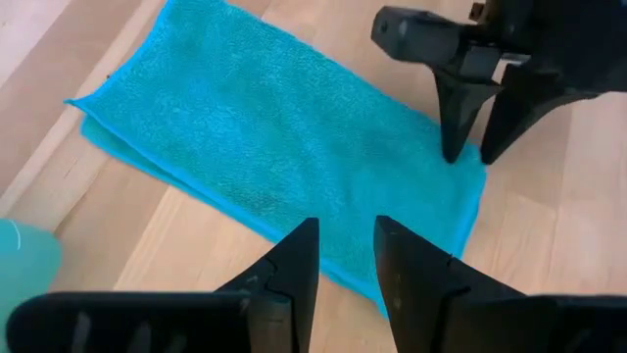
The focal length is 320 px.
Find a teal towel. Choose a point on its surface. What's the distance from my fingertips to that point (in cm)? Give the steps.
Where the fingertips would meet: pixel (345, 235), depth ≈ 11.0 cm
Teal towel: pixel (227, 111), depth ≈ 24.3 cm
Ahead = object depth - fingertip depth = 24.3 - 11.0 = 13.3 cm
Right of the fingertips ≈ -7.8 cm
Down from the fingertips ≈ -7.1 cm
Distance = sqrt(ahead^2 + right^2 + down^2) = sqrt(13.3^2 + (-7.8)^2 + (-7.1)^2) = 17.0 cm
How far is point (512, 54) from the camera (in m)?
0.198
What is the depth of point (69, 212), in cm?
21.0
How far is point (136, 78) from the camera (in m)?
0.242
